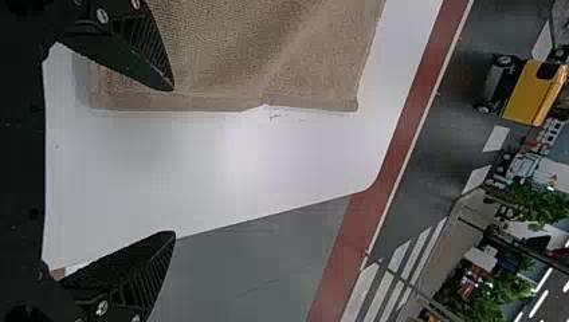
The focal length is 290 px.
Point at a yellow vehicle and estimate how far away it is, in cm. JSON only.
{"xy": [524, 83], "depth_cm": 352.1}
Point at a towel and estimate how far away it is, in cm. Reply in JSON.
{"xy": [262, 51], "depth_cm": 26.9}
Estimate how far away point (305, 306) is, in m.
2.794
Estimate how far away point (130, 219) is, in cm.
26.2
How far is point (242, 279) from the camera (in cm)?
189.8
